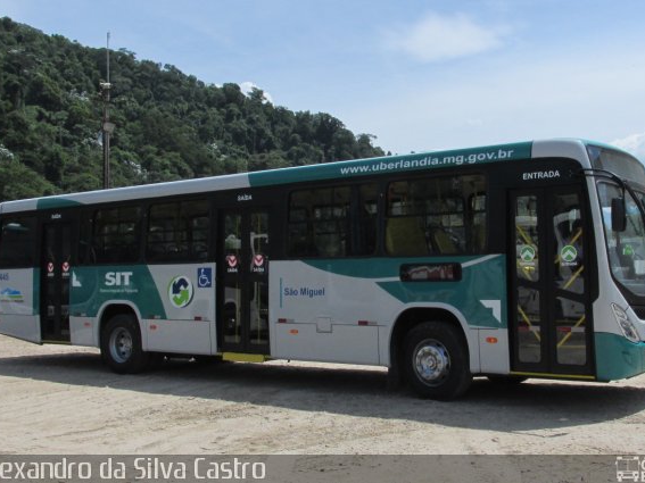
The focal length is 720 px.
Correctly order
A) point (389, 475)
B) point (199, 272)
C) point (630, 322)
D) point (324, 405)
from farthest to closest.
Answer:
point (199, 272) → point (324, 405) → point (630, 322) → point (389, 475)

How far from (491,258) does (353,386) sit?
3.27 m

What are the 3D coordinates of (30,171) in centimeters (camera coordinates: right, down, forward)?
(-2615, -631, 6470)

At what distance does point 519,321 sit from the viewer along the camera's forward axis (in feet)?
26.8

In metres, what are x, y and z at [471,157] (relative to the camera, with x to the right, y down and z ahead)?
(1.80, -1.02, 8.66)

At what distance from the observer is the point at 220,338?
10926 millimetres

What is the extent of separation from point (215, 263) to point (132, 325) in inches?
89.0

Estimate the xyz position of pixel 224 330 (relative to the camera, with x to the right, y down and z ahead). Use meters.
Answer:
(-1.48, 1.34, 10.89)

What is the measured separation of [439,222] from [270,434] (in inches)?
129

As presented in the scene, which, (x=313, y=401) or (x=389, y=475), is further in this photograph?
(x=313, y=401)

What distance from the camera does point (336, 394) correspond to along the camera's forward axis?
32.2 ft

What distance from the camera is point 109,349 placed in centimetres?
1252

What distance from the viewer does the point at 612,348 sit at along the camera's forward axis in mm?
7540

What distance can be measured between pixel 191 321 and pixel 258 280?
151cm

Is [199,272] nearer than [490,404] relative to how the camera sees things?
No

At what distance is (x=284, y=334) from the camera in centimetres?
1014

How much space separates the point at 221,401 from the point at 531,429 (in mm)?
4150

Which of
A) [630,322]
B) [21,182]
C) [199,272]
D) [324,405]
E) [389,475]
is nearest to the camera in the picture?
[389,475]

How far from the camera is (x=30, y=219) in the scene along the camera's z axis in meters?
13.9

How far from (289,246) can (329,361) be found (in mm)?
1727

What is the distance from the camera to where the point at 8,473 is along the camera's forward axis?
20.4 ft

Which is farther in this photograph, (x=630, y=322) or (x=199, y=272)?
(x=199, y=272)

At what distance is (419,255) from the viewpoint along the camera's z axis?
29.4 ft
